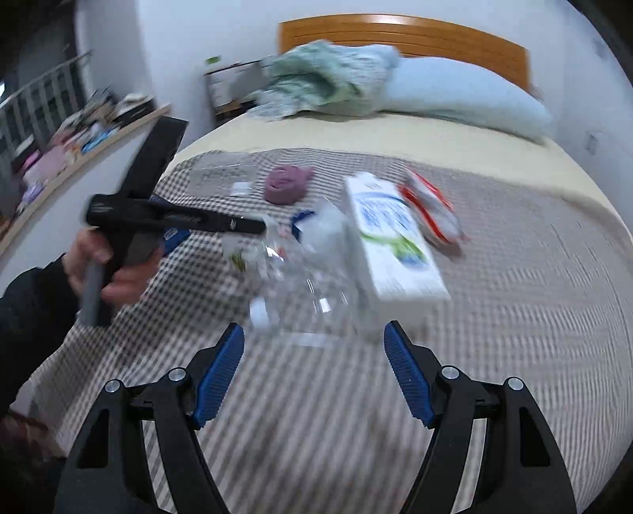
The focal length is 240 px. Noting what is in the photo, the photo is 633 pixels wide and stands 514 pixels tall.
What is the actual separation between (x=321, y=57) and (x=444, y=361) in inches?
35.37

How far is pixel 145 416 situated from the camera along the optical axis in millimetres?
54

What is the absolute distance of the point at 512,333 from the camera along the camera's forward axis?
19.9 centimetres

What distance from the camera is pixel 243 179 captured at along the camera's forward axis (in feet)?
1.512

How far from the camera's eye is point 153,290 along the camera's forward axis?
0.925 ft

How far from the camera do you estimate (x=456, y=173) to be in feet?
1.432

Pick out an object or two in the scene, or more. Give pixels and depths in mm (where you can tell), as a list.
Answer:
- wrapper (431, 210): 294 mm
- carton (392, 241): 222 mm
- blanket (534, 316)
- bottle (305, 285): 270 mm

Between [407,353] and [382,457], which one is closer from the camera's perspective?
[407,353]

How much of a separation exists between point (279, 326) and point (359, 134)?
0.617 metres

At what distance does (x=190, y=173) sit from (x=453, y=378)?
0.578 meters

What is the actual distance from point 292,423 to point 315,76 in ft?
3.073

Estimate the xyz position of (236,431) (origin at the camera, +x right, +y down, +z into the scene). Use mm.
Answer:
(-67, 145, 165)

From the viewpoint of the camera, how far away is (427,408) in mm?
62

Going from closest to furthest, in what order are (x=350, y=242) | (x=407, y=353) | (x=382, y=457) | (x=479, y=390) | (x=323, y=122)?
(x=479, y=390) → (x=407, y=353) → (x=382, y=457) → (x=350, y=242) → (x=323, y=122)

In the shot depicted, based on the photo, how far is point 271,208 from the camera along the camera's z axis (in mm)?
380

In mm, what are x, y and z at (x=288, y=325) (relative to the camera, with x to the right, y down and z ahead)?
(-27, 63, 238)

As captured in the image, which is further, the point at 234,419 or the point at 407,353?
the point at 234,419

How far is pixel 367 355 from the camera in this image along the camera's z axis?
0.688ft
